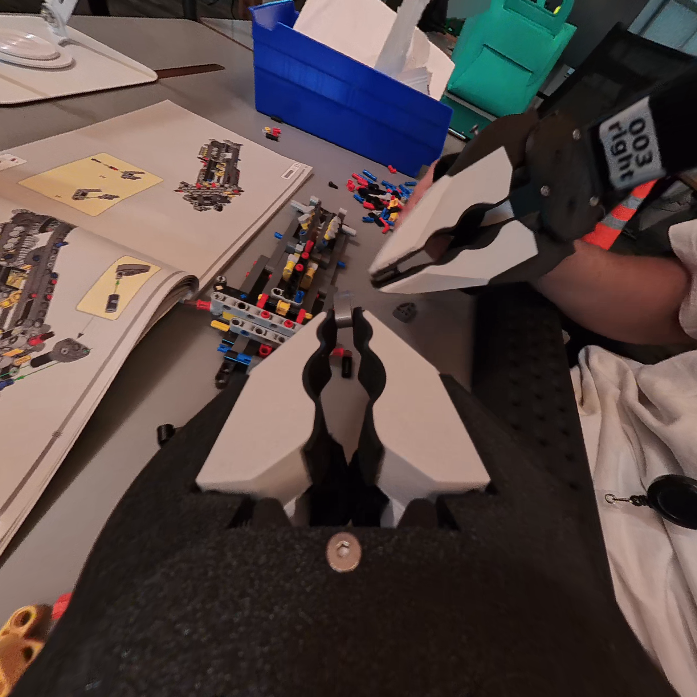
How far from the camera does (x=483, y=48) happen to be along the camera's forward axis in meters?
0.948

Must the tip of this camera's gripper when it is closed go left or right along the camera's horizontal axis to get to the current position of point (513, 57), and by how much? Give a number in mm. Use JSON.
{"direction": "right", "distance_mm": 534}

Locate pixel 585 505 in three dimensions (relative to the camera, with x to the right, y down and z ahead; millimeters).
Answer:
(159, 106, 197)

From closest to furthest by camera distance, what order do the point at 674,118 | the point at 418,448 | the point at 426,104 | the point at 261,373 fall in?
the point at 418,448 < the point at 261,373 < the point at 674,118 < the point at 426,104

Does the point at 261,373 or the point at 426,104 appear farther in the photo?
the point at 426,104

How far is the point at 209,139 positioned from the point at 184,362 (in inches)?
12.01

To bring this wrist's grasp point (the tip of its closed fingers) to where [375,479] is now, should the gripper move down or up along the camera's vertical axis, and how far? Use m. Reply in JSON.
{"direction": "down", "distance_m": 0.048}

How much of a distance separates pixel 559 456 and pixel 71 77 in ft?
1.988

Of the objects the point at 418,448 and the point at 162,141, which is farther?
the point at 162,141

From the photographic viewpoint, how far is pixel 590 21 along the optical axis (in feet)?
14.021

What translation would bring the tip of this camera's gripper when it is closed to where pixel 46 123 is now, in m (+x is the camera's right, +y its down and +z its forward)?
(-0.281, -0.195, 0.120)

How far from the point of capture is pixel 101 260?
17.9 centimetres

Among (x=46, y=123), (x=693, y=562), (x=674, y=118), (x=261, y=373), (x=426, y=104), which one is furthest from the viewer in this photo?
(x=426, y=104)

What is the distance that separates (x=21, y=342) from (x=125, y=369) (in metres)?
0.046

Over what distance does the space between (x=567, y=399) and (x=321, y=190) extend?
1.145 ft

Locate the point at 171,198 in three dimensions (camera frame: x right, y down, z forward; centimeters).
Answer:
(-16.0, -13.5, 26.4)

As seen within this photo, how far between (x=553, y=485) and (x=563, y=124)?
0.224 meters

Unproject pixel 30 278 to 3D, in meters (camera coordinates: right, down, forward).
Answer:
(-0.181, -0.040, 0.166)

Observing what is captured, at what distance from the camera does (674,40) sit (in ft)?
15.881

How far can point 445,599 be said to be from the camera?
4.4 centimetres

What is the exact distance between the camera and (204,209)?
0.270 meters

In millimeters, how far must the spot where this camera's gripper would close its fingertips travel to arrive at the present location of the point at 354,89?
413

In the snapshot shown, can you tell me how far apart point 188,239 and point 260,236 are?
0.208 feet

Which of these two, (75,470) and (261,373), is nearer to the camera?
(261,373)

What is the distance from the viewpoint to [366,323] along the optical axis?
121 mm

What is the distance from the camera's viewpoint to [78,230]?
0.191m

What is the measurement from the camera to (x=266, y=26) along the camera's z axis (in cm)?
39.8
